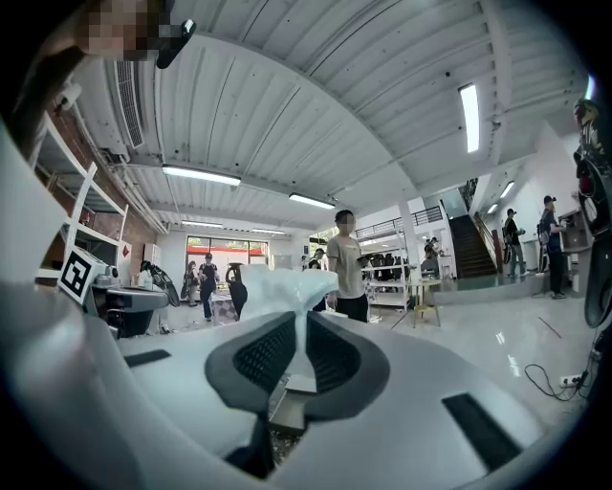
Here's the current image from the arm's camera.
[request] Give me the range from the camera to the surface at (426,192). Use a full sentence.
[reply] The z-distance from the camera to the surface at (426,192) is 2.68 m.
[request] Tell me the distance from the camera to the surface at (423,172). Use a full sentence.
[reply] Measured from the camera, the surface at (423,172) is 2.36 m away.
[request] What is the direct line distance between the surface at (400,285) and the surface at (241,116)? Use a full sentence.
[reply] The distance of the surface at (400,285) from the surface at (241,116) is about 3.99 m.
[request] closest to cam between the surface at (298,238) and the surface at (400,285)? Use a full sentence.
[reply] For the surface at (298,238) versus the surface at (400,285), closer to the camera is the surface at (400,285).
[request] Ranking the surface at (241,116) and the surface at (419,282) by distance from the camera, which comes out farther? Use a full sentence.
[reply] As for the surface at (241,116) and the surface at (419,282), the farther away is the surface at (419,282).
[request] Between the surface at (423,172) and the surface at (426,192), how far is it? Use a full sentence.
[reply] A straight line from the surface at (426,192) to the surface at (423,172) would be 0.58 m long.
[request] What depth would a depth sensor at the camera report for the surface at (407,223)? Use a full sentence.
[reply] The surface at (407,223) appears at a camera distance of 3.07 m.
